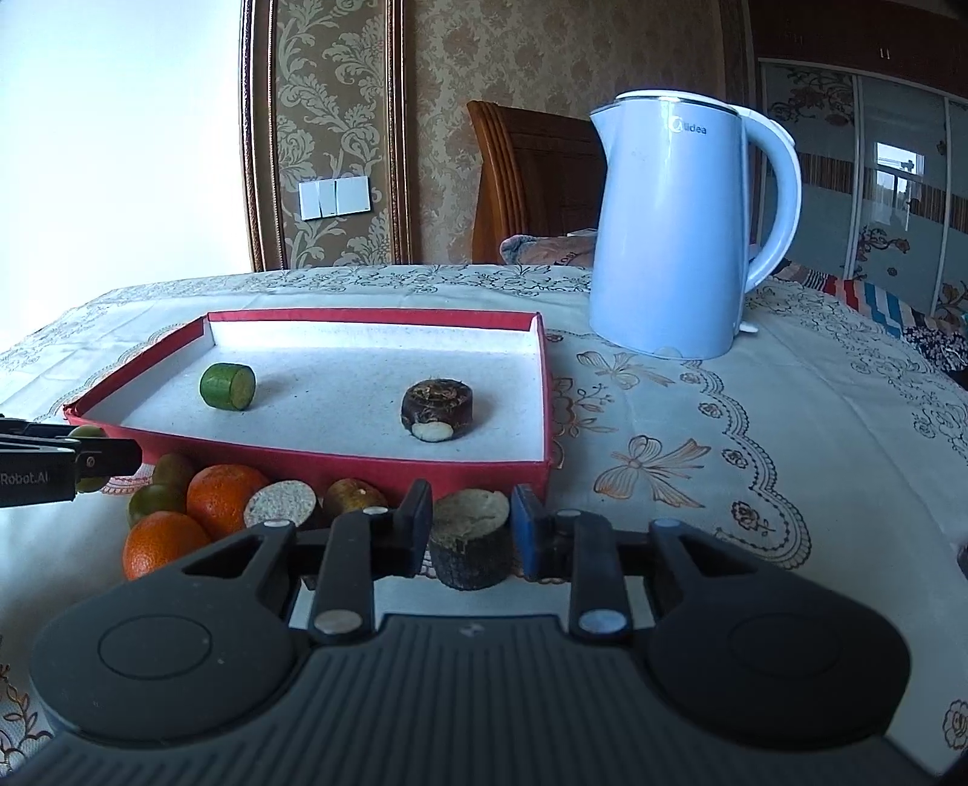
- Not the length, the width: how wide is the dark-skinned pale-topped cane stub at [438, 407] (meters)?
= 0.040
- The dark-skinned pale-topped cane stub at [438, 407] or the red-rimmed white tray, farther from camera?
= red-rimmed white tray
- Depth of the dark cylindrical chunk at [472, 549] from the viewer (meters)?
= 0.133
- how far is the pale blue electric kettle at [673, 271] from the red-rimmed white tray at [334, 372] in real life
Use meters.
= 0.290
